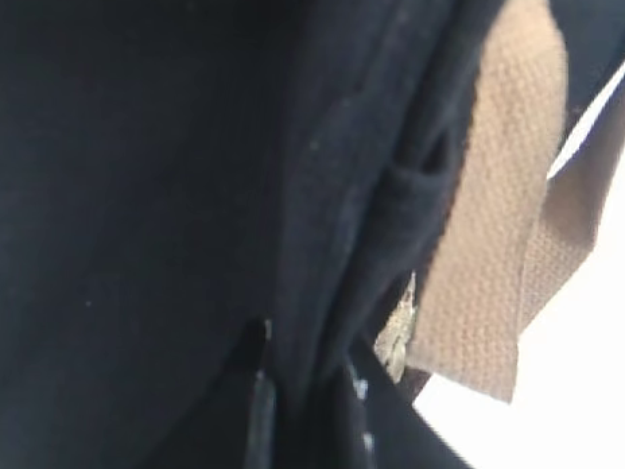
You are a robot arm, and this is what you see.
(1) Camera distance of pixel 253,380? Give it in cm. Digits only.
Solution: 9.5
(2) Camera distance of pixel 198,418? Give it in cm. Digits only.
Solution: 8.7
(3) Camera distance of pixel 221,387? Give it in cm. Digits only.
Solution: 9.5
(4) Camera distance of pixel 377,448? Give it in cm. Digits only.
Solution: 8.0
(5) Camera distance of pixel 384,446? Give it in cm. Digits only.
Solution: 8.0
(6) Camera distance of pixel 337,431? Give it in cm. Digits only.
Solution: 8.5
